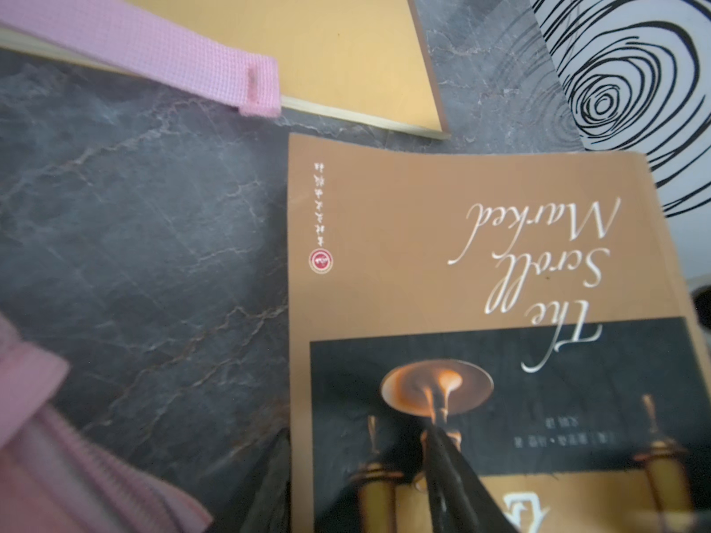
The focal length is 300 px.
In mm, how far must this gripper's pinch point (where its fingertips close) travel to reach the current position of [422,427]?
21

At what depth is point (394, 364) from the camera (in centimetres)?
9.9

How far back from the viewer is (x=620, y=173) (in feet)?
0.411

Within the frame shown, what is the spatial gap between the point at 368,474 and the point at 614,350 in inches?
3.84

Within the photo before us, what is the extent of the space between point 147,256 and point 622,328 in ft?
0.544

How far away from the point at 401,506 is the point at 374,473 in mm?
12

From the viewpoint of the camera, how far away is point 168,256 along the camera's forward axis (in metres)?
0.095

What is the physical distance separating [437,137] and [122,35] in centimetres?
15.5

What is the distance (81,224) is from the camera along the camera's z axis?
0.085 meters

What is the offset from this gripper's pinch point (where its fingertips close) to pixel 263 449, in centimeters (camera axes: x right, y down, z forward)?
(-3.1, 0.3, 0.2)

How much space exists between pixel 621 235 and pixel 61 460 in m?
0.191

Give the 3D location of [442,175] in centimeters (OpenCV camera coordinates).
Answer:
(3.6, -3.5, 12.3)

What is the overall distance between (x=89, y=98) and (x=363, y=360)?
113 millimetres

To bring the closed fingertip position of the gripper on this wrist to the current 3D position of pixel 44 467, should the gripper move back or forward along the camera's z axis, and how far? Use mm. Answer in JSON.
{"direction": "back", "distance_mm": 25}

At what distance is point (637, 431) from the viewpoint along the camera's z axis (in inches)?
3.86

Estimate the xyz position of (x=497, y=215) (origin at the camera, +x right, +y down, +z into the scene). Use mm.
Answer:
(58, -19, 121)

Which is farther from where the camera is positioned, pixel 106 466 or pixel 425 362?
pixel 425 362

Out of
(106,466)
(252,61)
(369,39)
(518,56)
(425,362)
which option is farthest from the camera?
(518,56)

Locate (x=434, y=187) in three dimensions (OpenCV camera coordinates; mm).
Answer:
(32, -30, 121)

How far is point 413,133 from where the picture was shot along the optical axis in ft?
0.579

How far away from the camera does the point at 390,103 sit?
16.6 cm

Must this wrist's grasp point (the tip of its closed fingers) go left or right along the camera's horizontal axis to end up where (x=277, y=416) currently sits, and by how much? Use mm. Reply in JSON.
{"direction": "left", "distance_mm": 28}

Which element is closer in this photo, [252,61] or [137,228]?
[137,228]

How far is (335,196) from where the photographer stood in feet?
0.362

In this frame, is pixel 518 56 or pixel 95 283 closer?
pixel 95 283

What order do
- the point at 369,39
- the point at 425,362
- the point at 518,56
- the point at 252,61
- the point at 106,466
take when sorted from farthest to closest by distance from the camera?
the point at 518,56 > the point at 369,39 > the point at 252,61 > the point at 425,362 > the point at 106,466

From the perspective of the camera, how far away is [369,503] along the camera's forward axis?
88 millimetres
